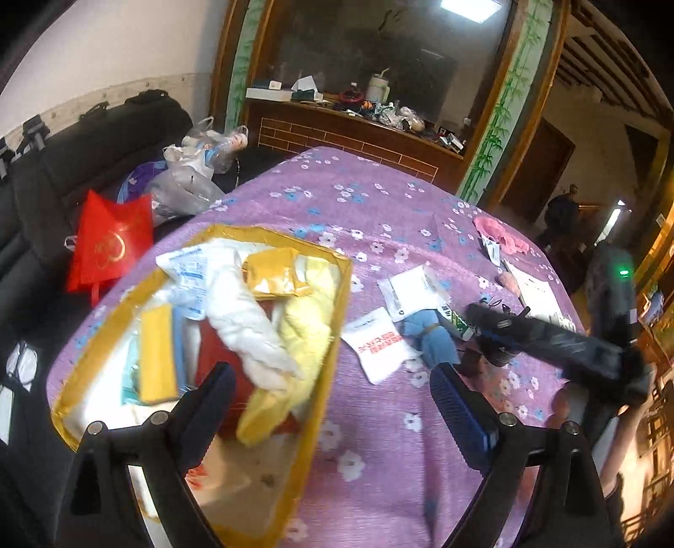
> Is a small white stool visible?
No
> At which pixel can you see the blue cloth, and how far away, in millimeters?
column 430, row 337, 272 mm
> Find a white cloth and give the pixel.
column 249, row 325
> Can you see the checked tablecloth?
No
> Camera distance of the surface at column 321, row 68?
It's 1051 mm away.
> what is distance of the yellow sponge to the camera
That's 159 mm.
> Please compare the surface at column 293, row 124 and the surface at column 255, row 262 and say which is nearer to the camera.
The surface at column 255, row 262.
